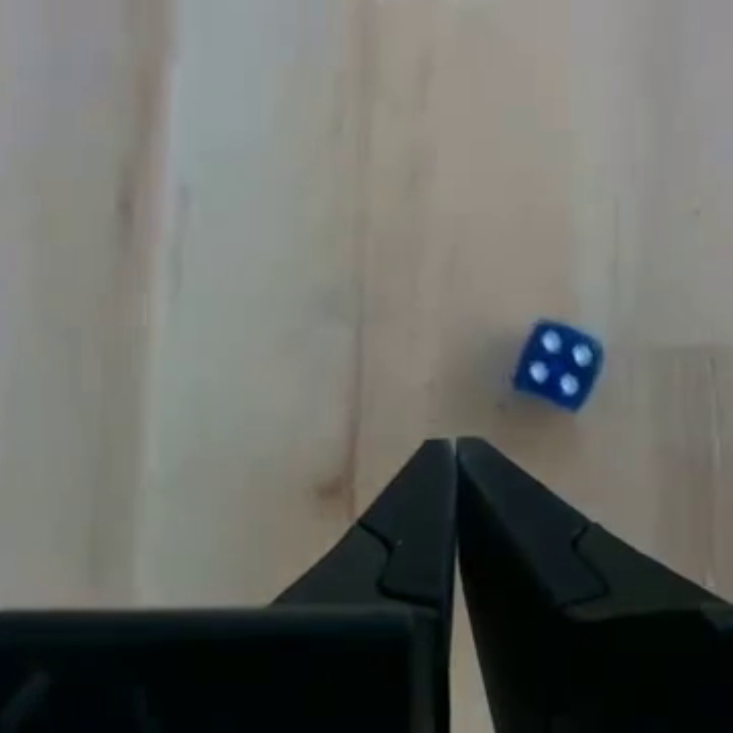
the small blue die seen at (560, 365) distance from lens	12 centimetres
wrist-cam TCP alignment to the small blue die seen at (560, 365)	right by 2 centimetres; up by 1 centimetre
